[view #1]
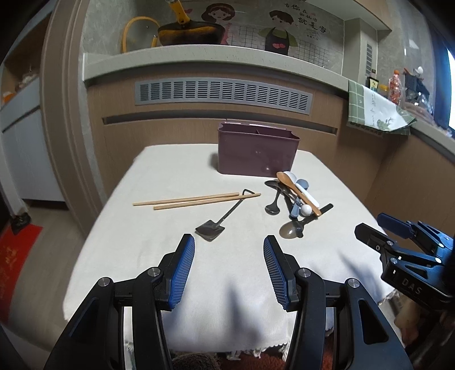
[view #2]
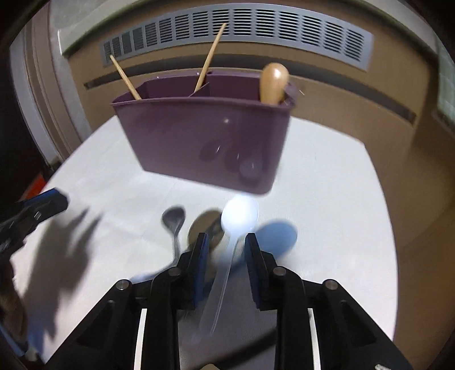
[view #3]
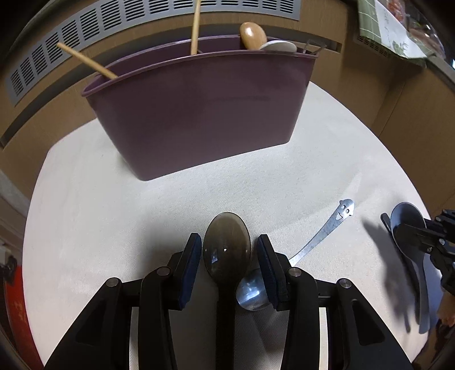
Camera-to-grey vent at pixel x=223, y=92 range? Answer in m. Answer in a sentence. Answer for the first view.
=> The distance from the camera to the grey vent at pixel x=223, y=92 is 0.477m.
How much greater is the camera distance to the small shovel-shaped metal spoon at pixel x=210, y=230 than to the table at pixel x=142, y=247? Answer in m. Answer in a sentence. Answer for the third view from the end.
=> The small shovel-shaped metal spoon at pixel x=210, y=230 is farther from the camera than the table at pixel x=142, y=247 by 0.041m.
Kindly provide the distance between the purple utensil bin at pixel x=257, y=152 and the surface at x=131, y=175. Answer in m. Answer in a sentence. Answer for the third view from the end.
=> The distance of the purple utensil bin at pixel x=257, y=152 from the surface at x=131, y=175 is about 0.304m.
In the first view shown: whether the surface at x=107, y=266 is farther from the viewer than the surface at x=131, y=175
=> No.
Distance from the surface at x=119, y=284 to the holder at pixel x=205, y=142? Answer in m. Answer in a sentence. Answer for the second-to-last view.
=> The Euclidean distance from the holder at pixel x=205, y=142 to the surface at x=119, y=284 measures 0.125m.
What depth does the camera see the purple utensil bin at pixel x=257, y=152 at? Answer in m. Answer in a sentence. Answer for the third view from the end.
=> The purple utensil bin at pixel x=257, y=152 is at a depth of 0.379m.
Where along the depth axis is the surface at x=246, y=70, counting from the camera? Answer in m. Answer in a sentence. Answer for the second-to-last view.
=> In camera coordinates, the surface at x=246, y=70 has a depth of 0.257m.
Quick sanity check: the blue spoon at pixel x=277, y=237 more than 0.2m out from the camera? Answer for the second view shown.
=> No.
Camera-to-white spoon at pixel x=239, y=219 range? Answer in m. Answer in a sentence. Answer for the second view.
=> In camera coordinates, the white spoon at pixel x=239, y=219 has a depth of 0.161m.
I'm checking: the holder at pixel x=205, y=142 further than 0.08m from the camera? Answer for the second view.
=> Yes.
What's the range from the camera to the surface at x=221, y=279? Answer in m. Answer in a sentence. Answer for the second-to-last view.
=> Seen from the camera, the surface at x=221, y=279 lies at a depth of 0.132m.
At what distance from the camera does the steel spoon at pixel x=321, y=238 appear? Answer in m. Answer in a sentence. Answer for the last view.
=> The range from the camera to the steel spoon at pixel x=321, y=238 is 0.126m.
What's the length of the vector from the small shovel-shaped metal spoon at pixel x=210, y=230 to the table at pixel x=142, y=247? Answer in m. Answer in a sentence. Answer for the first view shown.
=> In the real scene, the small shovel-shaped metal spoon at pixel x=210, y=230 and the table at pixel x=142, y=247 are separated by 0.108m, point to point.
